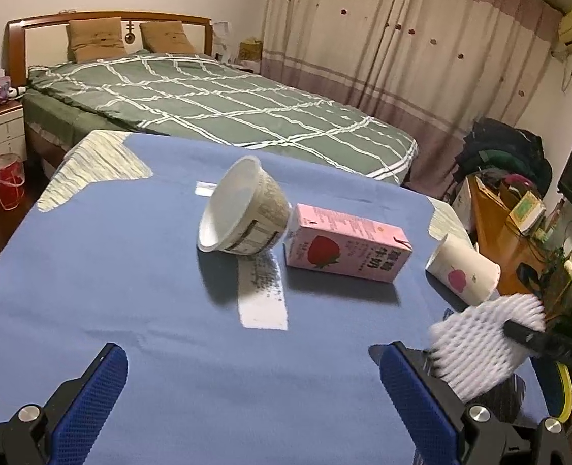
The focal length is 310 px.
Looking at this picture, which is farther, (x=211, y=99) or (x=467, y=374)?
(x=211, y=99)

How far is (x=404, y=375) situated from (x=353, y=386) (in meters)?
0.14

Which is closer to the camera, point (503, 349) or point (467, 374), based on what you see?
point (467, 374)

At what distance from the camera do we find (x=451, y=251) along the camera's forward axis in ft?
1.10

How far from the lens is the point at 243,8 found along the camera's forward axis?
2.74 m

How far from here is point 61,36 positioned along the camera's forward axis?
4.520 ft

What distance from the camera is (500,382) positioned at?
0.716 ft

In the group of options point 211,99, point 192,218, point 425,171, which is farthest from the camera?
point 425,171

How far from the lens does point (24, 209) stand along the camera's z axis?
1.23 meters

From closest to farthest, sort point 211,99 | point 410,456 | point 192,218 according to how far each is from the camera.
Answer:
point 410,456 < point 192,218 < point 211,99

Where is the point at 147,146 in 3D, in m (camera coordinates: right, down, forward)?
(-0.189, -0.124, 0.395)

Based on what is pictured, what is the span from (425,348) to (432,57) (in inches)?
117.95

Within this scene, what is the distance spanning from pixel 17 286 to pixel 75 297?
0.195ft

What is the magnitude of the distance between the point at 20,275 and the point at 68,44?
2.22 metres

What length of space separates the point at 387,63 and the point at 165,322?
10.169 ft

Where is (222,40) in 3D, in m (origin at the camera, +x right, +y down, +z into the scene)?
(-0.603, -2.053, 2.813)

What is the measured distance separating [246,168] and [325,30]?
125.32 inches

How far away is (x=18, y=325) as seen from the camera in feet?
0.53

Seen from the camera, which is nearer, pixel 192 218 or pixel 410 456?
pixel 410 456

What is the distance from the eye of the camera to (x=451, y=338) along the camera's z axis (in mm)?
236

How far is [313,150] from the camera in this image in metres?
1.15

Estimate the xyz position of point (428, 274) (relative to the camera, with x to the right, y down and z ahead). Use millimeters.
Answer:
(183, 49, 366)

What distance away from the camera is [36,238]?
0.23 metres
